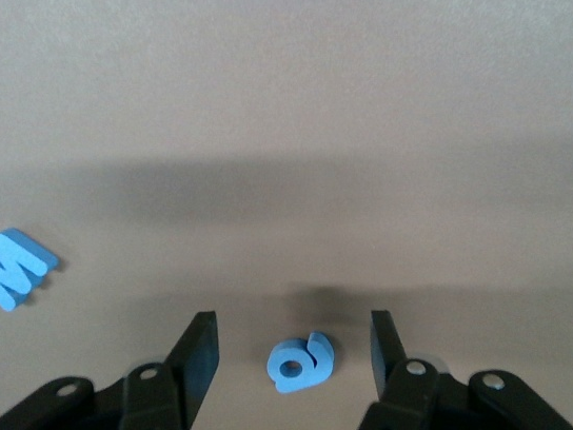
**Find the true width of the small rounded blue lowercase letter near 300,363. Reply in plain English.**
Probably around 2.4 centimeters.

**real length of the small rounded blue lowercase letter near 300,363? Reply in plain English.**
Around 3.5 centimeters, longest side.

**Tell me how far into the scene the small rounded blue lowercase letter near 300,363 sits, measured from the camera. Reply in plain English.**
The small rounded blue lowercase letter near 300,363 sits about 19.7 centimeters away.

